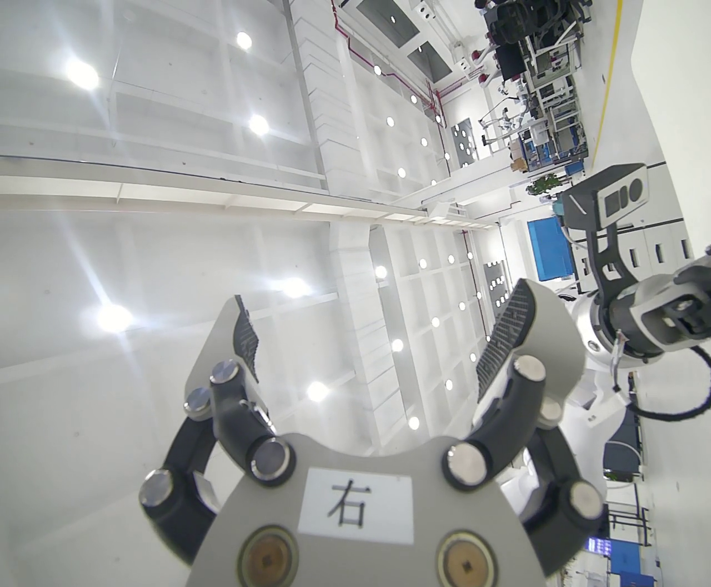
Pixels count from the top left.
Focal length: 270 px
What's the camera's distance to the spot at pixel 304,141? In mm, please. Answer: 5685 mm.
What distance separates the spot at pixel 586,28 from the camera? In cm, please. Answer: 320.2 cm.
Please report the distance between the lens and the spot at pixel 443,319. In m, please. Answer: 8.273 m.
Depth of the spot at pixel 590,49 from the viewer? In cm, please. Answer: 328.2 cm.
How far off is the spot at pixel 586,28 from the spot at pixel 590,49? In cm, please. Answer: 28.2 cm.
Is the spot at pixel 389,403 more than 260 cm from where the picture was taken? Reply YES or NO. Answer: YES.
